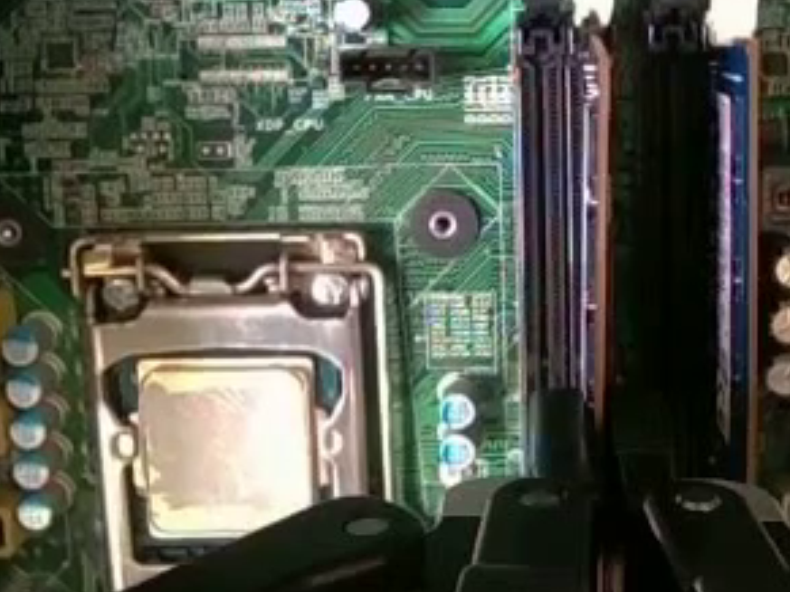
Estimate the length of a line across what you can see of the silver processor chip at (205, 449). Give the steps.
Actual size ≈ 3.0 cm
Edges: (138, 451), (315, 446)
Size in pixels = √((315 − 138)² + (451 − 446)²) = 177 px
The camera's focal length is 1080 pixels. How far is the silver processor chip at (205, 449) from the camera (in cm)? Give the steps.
Distance = focal length × actual size ÷ size in pixels = 1080 × 3.0 ÷ 177 = 18.3 cm
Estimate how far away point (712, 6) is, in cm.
15.9
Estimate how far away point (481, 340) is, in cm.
18.6
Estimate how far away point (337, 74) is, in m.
0.180
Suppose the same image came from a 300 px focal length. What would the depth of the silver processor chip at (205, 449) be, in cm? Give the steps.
Distance = focal length × actual size ÷ size in pixels = 300 × 3.0 ÷ 177 = 5.1 cm
